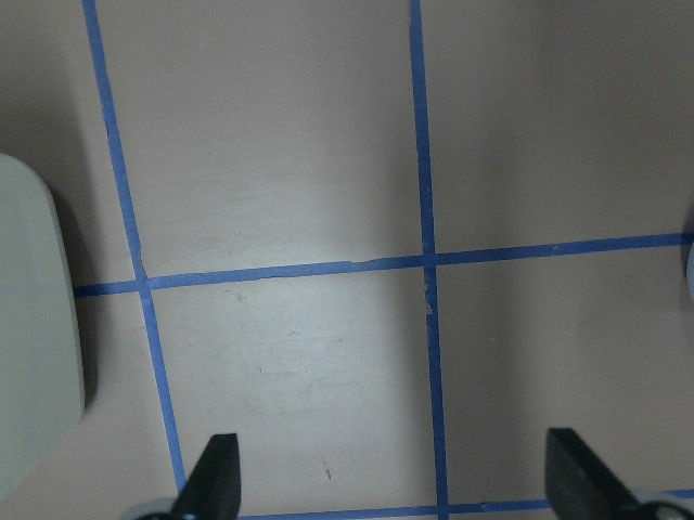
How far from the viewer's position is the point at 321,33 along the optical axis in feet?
1.231

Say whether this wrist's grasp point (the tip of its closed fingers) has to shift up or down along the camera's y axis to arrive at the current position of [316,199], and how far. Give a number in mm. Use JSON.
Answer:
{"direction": "up", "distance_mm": 106}

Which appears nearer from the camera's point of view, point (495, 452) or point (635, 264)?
point (635, 264)

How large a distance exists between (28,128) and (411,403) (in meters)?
0.391

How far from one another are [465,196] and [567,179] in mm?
80

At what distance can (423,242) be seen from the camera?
1.342ft

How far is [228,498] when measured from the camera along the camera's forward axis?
133mm

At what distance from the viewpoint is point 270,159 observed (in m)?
0.398

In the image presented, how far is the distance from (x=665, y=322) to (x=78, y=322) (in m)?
0.500

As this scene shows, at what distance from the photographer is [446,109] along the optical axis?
1.262ft

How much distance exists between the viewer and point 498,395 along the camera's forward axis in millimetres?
438

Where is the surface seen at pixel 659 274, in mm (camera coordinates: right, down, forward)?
(251, 13, 408)

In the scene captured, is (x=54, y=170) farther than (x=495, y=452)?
No

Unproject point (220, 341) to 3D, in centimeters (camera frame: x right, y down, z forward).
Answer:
(-11.4, 7.2, 43.5)

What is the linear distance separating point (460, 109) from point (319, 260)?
163mm

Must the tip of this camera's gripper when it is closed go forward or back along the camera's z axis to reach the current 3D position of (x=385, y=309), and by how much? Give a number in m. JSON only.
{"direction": "forward", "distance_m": 0.263}

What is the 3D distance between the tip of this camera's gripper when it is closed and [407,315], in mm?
266

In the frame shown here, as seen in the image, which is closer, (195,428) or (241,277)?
(241,277)

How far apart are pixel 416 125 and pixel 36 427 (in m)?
0.372

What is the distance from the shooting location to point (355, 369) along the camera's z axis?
17.20 inches

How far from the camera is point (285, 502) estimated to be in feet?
1.544

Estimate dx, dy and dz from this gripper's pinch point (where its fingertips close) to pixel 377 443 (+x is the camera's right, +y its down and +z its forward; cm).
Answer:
(1.2, 10.8, 29.2)

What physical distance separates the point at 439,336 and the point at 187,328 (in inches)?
8.56

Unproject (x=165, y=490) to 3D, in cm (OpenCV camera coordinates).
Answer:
(-17.6, 21.9, 47.2)

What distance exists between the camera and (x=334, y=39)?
37.6 centimetres
